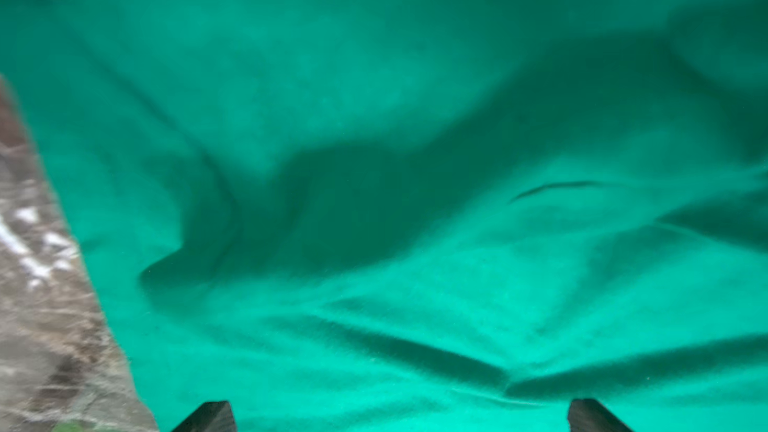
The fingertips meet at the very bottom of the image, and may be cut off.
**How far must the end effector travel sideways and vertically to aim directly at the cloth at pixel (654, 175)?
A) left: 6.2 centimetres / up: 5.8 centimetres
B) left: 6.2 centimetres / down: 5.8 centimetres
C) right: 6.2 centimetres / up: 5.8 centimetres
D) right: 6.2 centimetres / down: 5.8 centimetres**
C) right: 6.2 centimetres / up: 5.8 centimetres

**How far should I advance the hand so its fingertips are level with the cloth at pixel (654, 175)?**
1.9 centimetres

